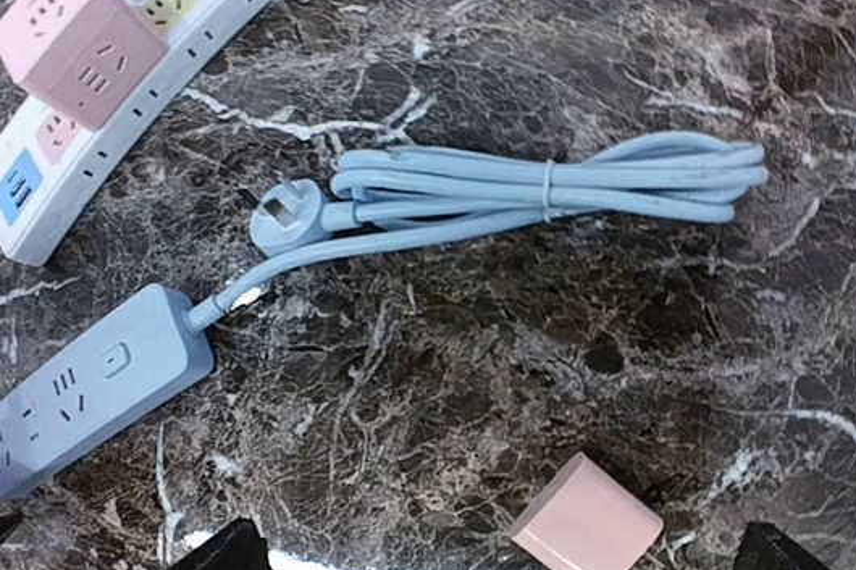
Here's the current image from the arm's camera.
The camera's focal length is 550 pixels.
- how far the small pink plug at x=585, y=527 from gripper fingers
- 0.11 m
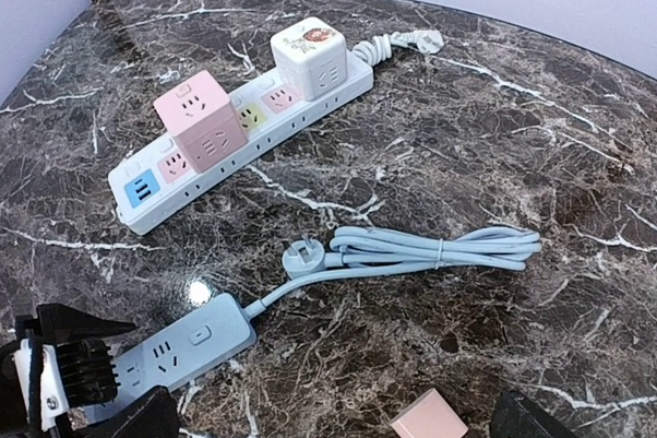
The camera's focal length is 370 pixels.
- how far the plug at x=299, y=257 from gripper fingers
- 0.21 m
